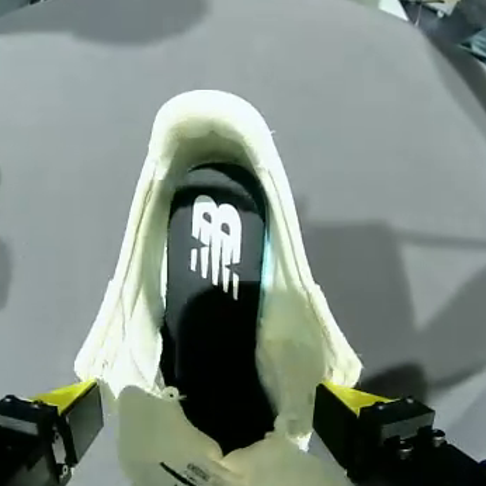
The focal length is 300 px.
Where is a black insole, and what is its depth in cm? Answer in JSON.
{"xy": [209, 295], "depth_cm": 17.5}
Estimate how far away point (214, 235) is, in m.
0.172
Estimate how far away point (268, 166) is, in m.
0.120
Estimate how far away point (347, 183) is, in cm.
21.5
